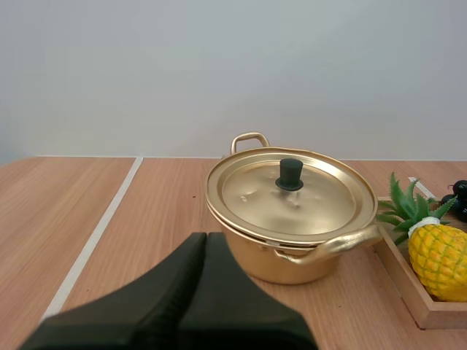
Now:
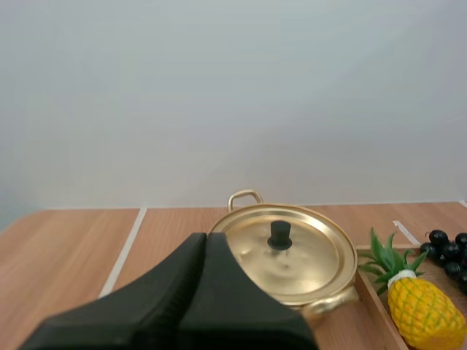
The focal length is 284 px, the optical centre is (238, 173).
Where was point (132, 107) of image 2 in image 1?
[125, 38]
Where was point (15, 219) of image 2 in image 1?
[2, 165]
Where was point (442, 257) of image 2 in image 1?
[465, 210]
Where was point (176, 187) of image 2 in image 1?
[175, 134]
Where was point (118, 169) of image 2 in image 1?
[111, 112]
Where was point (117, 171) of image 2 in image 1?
[110, 114]
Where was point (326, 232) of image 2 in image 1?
[341, 177]
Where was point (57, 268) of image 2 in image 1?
[44, 212]
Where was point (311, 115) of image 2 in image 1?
[326, 54]
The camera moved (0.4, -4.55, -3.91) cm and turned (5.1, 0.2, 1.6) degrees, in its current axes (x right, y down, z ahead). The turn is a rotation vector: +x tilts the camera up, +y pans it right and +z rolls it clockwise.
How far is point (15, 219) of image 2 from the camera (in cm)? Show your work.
Match in image 1: (2, 165)
Lens distortion: small
Corrected for the turn = (2, 165) rotated by (-5.1, -0.2, -1.6) degrees = (0, 197)
Shift in y = 197 − 219 = -22 px
Pixels from centre = 197 − 173 = 24 px
Depth = (focal length × move down − pixels from centre × move ahead) ÷ shift = (284 × (-4.55) − 24 × (-3.91)) ÷ (-22) = (-1292.2 − (-93.84)) ÷ (-22) = -1198.36 ÷ (-22) = 54.5 cm
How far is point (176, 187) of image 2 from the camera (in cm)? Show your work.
Match in image 1: (175, 134)
Lens distortion: small
Corrected for the turn = (175, 134) rotated by (-5.1, -0.2, -1.6) degrees = (174, 161)
Shift in y = 161 − 187 = -26 px
Pixels from centre = 161 − 173 = -12 px
Depth = (focal length × move down − pixels from centre × move ahead) ÷ shift = (284 × (-4.55) − (-12) × (-3.91)) ÷ (-26) = (-1292.2 − 46.92) ÷ (-26) = -1339.12 ÷ (-26) = 51.5 cm
